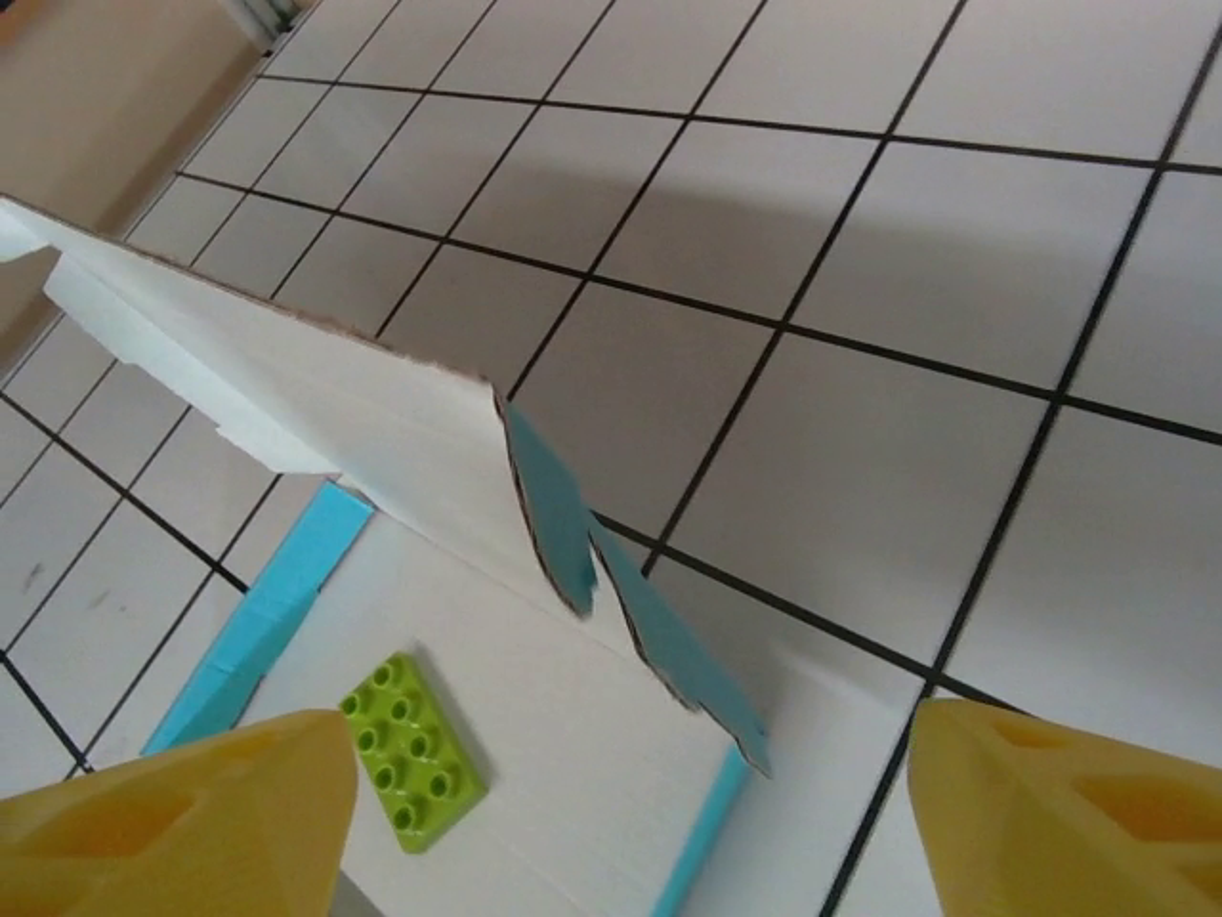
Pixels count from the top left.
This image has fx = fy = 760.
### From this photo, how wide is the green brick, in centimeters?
3.3cm

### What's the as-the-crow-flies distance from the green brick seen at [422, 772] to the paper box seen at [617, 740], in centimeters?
6.9cm

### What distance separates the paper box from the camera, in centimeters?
24.8cm

